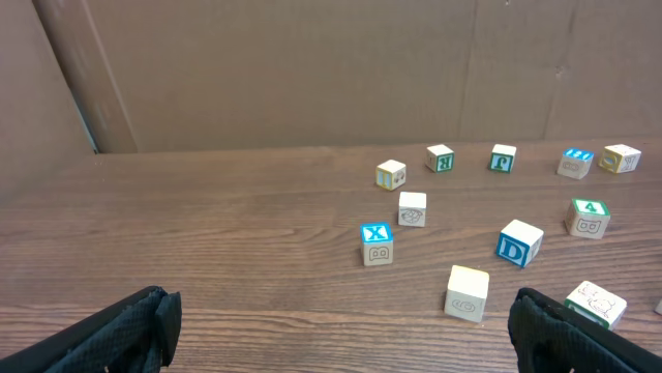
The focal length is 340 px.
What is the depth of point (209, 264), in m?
0.363
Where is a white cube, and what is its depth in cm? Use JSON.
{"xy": [412, 200], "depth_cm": 38.7}
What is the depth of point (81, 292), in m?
0.340
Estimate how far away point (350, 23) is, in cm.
52.3
